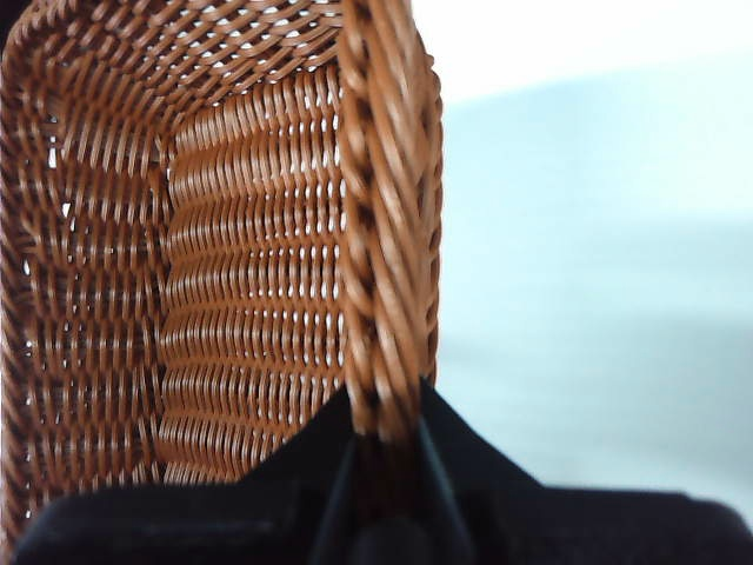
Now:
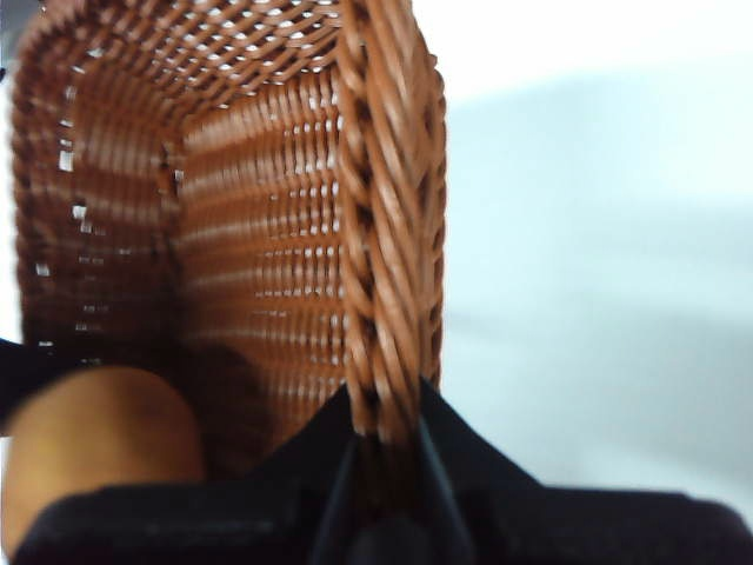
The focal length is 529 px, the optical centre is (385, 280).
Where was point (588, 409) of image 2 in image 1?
[526, 444]
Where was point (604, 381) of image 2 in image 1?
[538, 417]
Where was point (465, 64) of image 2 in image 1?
hidden
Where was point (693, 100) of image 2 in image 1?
[601, 151]
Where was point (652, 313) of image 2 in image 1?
[576, 350]
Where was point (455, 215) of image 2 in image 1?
hidden
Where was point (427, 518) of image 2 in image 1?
on the gripper
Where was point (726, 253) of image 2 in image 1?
[638, 291]
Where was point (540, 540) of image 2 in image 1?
on the gripper
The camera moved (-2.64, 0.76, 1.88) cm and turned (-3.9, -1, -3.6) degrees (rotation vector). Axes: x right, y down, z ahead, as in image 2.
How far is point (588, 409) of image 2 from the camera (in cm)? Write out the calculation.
Match in image 1: (526, 444)
Lens distortion: small
With the camera's turn undone = (526, 444) rotated by (3.9, 1, 3.6) degrees = (524, 415)
Shift in x = 524 − 588 = -64 px
Pixels from centre = 524 − 385 = 139 px
Depth = (focal length × move right − pixels from centre × move ahead) ÷ shift = (529 × (-2.64) − 139 × 1.88) ÷ (-64) = (-1396.56 − 261.32) ÷ (-64) = -1657.88 ÷ (-64) = 25.9 cm
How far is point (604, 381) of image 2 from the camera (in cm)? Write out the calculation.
Match in image 1: (538, 417)
Lens distortion: small
With the camera's turn undone = (538, 417) rotated by (3.9, 1, 3.6) degrees = (538, 389)
Shift in x = 538 − 604 = -66 px
Pixels from centre = 538 − 385 = 153 px
Depth = (focal length × move right − pixels from centre × move ahead) ÷ shift = (529 × (-2.64) − 153 × 1.88) ÷ (-66) = (-1396.56 − 287.64) ÷ (-66) = -1684.2 ÷ (-66) = 25.5 cm
